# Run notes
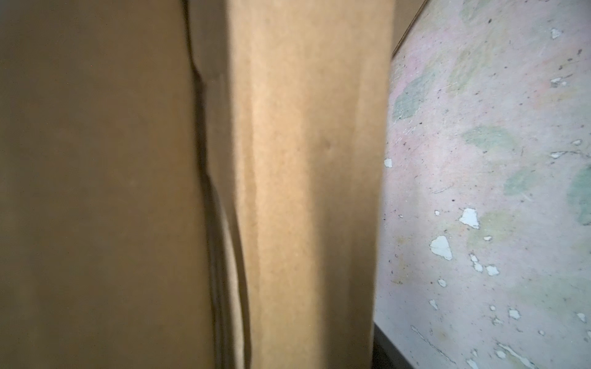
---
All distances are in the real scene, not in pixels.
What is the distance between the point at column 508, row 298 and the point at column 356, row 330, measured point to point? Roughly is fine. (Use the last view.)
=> That's roughly 8 inches.
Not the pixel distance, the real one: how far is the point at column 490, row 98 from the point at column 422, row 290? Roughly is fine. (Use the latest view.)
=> 7 inches
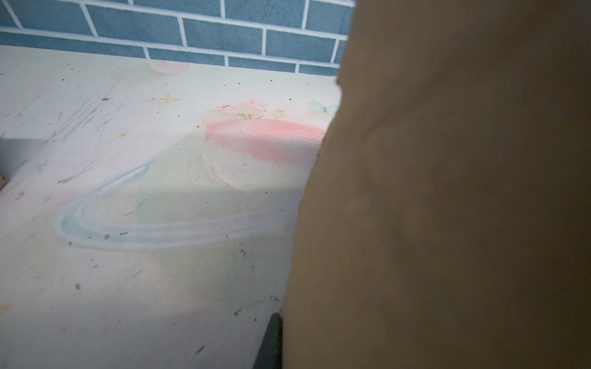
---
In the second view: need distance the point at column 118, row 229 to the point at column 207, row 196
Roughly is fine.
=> About 2 inches, straight-line.
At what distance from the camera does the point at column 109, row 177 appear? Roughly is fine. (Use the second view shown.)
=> Its depth is about 6 inches.
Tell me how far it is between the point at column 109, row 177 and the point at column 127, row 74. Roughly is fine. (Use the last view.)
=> The distance is about 7 inches.
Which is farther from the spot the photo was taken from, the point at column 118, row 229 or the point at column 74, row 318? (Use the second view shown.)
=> Probably the point at column 118, row 229.
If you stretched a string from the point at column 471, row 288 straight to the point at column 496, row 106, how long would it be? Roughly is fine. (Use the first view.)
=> That's roughly 6 inches.
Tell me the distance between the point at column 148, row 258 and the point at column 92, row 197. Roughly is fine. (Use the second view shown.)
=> It comes to 3 inches.
